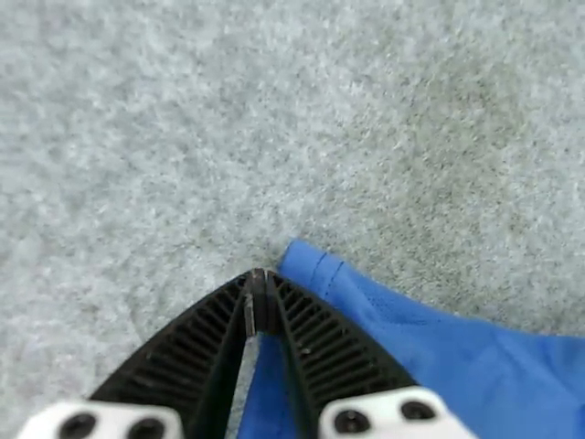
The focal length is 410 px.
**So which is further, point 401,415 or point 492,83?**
point 492,83

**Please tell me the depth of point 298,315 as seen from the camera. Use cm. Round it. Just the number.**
10

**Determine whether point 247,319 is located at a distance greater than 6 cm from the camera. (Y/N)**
Y

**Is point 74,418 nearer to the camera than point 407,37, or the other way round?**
point 74,418

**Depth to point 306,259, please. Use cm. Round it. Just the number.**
13

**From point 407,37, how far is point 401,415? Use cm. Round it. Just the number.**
11

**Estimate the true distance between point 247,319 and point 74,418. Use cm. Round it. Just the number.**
5

